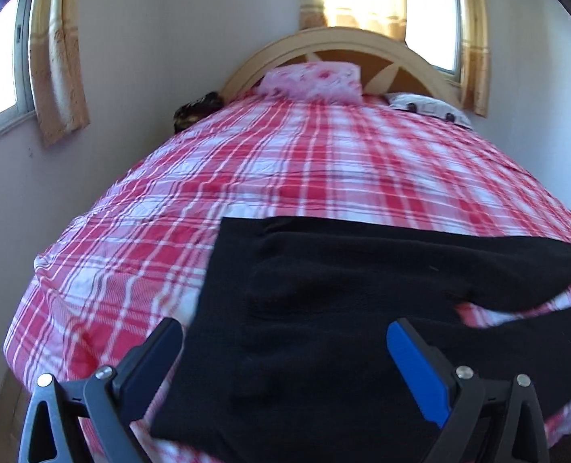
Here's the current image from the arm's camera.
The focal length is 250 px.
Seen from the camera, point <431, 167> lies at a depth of 0.498 m.
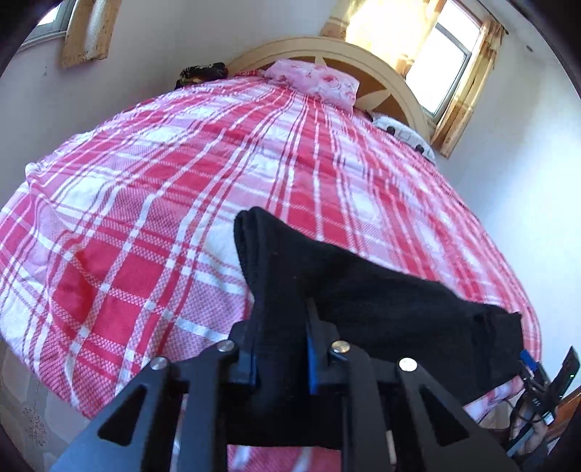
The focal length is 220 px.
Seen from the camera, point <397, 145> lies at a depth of 1.002 m.
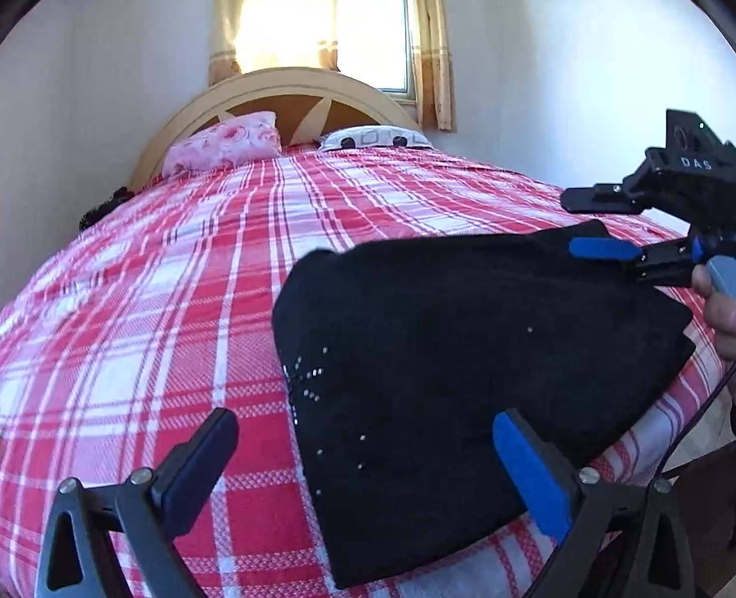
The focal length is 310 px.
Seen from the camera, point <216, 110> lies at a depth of 1.344 m.
